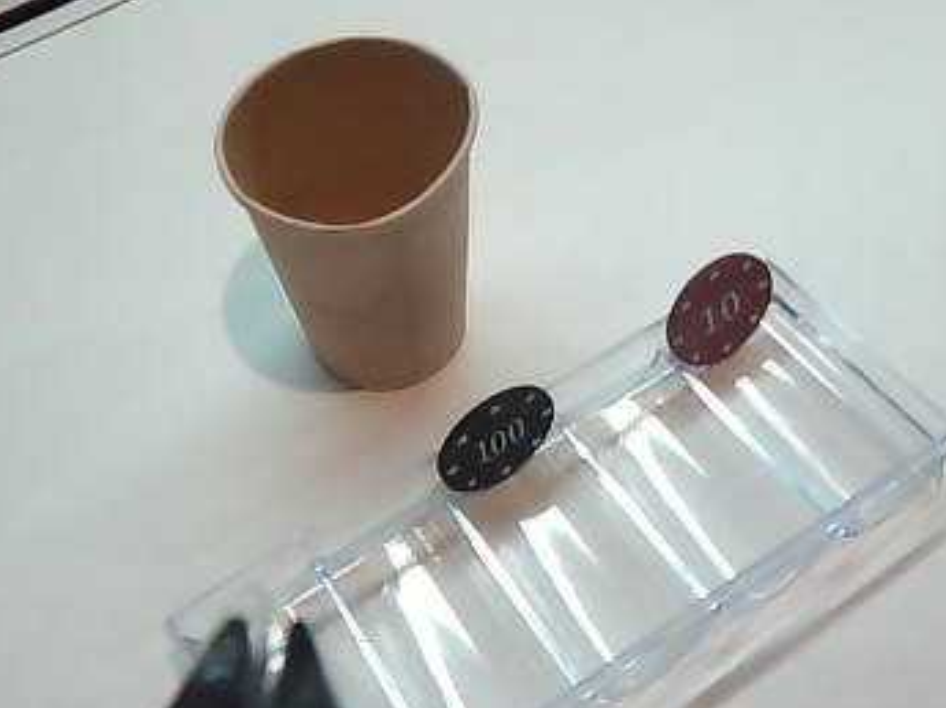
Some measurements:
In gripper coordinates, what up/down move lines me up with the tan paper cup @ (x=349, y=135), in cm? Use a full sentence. The up/down offset of the tan paper cup @ (x=349, y=135) from the tool axis, in gripper coordinates, is 9.8 cm down.
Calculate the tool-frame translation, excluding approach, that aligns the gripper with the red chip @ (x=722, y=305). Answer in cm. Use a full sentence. To center the red chip @ (x=722, y=305) on the tool axis, the gripper moves 10.8 cm right and 13.5 cm down.
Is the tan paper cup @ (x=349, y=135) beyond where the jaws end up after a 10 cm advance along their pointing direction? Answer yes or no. yes
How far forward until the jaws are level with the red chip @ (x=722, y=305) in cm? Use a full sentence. Measured along the approach axis, the fingertips are short of the red chip @ (x=722, y=305) by 24.2 cm.
